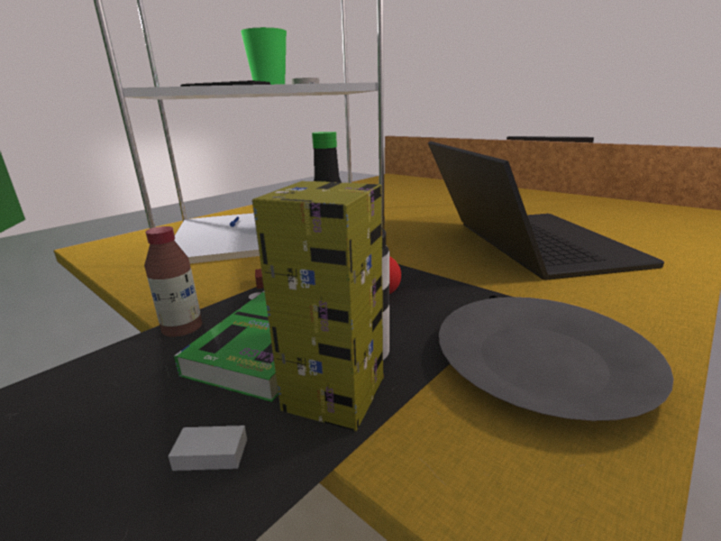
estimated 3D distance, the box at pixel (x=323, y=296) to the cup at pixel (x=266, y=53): 64.7 cm
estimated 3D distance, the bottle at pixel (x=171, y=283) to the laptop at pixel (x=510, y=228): 50.1 cm
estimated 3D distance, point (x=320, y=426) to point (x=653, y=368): 32.4 cm
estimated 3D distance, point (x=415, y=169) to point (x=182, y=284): 116.9 cm
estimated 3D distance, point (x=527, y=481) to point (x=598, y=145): 106.4 cm
